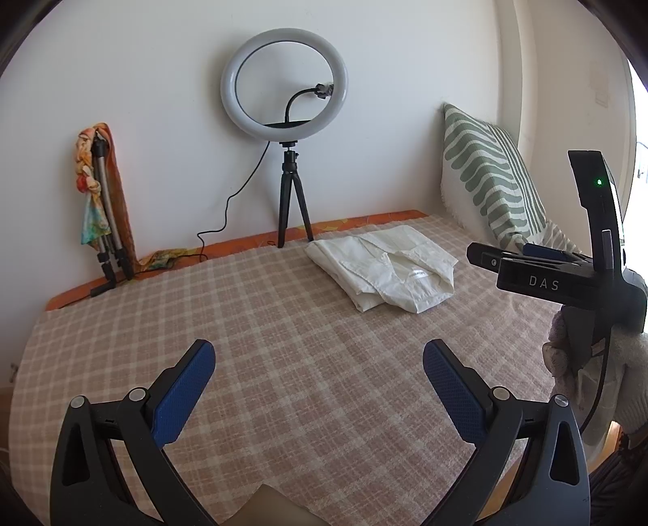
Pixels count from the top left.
(1) If you measured straight from pixel (x=368, y=404) to pixel (x=261, y=342) with a ruler, what would you get? No need to be exact. Use a full sentence.
Solution: Pixel (x=261, y=342) lies at a distance from pixel (x=368, y=404) of about 156 mm.
(2) I want to know how far pixel (x=493, y=372) is from pixel (x=521, y=227). No need to be exact. Use a full sentence.
Solution: Measured point to point, pixel (x=493, y=372) and pixel (x=521, y=227) are 710 mm apart.
(3) Pixel (x=434, y=325) to pixel (x=339, y=170), how far? No need to be exact. Use a full sentence.
Solution: In the real scene, pixel (x=434, y=325) and pixel (x=339, y=170) are separated by 454 mm, point to point.
(4) Which of pixel (x=493, y=372) or pixel (x=434, y=325) is the shorter distance from the camera? Use a full sentence.
Solution: In the comparison between pixel (x=493, y=372) and pixel (x=434, y=325), the closer to the camera is pixel (x=493, y=372).
(5) distance from camera to pixel (x=368, y=404)? No need to be exact. Use a full sentence.
Solution: Relative to the camera, pixel (x=368, y=404) sits at a depth of 235 mm.
(6) In this picture, how far from the camera is pixel (x=521, y=227)? No need to be exact. Use a full sentence.
Solution: Pixel (x=521, y=227) appears at a camera distance of 670 mm.
(7) How far is pixel (x=339, y=170) from me, looking through this camera? No need to be exact. Use a full sentence.
Solution: Measured from the camera, pixel (x=339, y=170) is 613 mm away.
